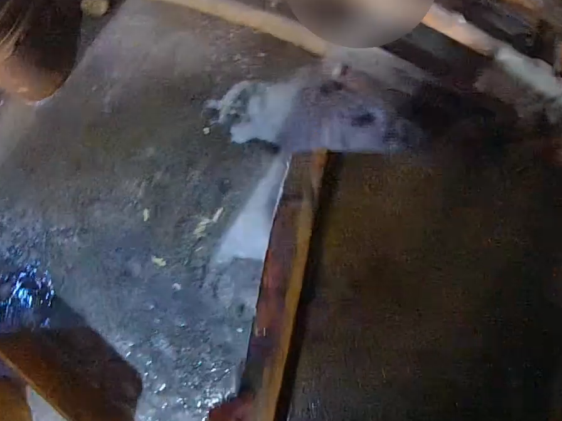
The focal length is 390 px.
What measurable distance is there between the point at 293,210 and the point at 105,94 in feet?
3.10

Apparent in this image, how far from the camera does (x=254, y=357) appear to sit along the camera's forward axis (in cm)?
52.4

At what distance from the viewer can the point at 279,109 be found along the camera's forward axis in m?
1.15

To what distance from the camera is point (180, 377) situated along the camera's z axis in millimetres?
1039

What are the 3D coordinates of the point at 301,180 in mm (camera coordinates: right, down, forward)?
(30, -45, 578)

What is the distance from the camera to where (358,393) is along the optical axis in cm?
51.2

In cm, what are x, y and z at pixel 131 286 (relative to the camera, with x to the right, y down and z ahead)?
(-44.9, 21.3, 108.2)

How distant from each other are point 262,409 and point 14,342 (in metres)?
1.07

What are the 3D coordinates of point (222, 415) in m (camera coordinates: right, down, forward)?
(-0.092, 0.297, 0.505)

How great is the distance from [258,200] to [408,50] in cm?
58.3

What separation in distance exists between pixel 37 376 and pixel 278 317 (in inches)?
39.48

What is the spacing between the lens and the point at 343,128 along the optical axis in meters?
1.11

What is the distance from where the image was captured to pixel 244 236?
110.1 cm

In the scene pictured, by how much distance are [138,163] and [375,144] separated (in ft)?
2.35

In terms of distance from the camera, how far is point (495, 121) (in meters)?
0.73

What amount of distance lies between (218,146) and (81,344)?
742mm

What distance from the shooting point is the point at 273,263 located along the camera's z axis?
568 mm

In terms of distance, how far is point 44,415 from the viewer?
0.79 meters
